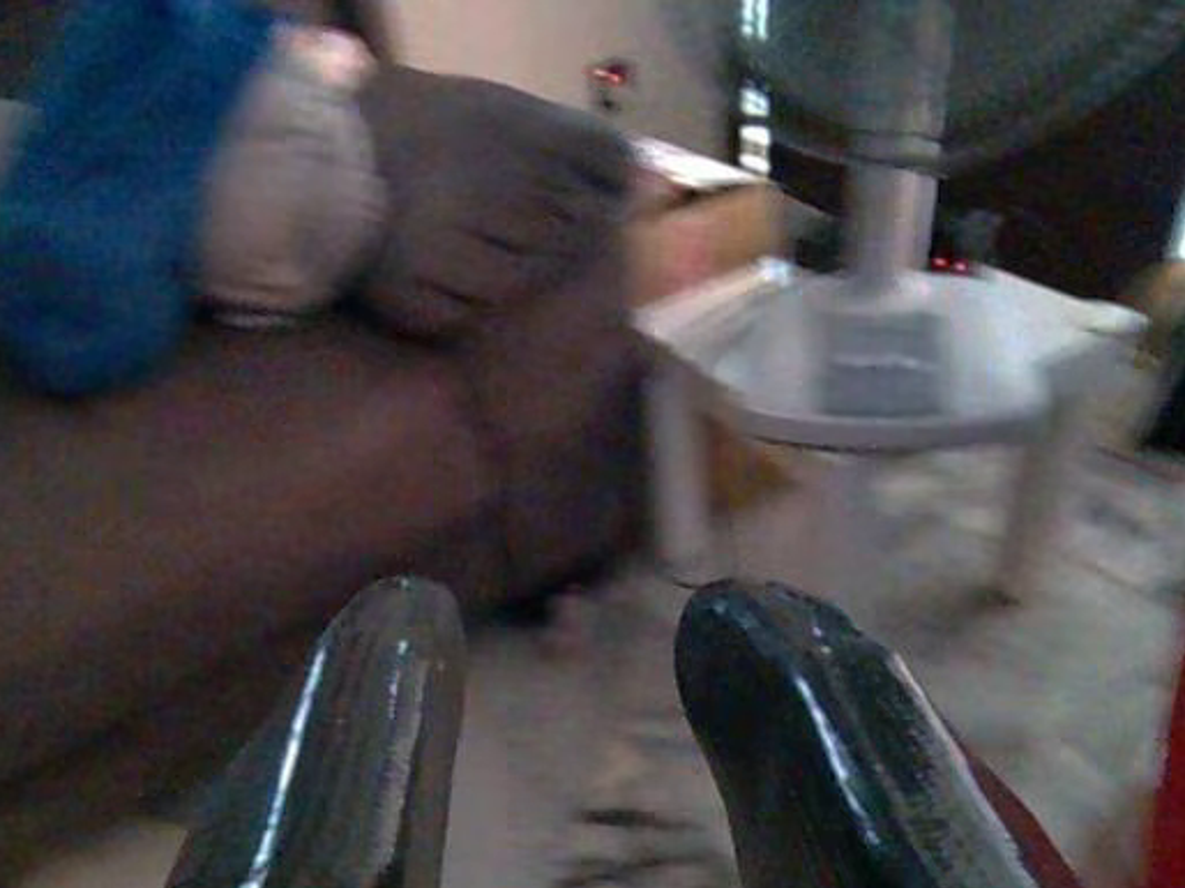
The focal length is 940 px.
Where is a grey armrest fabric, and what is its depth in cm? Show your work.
Position in the image: (510, 183)
Edges: (392, 202), (623, 207)
Size in pixels = √((623 - 392)² + (207 - 202)²) = 231 px
Actual size ≈ 21.0 cm
Depth = focal length · actual size / size in pixels = 940 · 21.0 / 231 = 85.5 cm
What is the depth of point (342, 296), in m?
0.90
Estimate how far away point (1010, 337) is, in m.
0.80
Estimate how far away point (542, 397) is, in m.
0.93
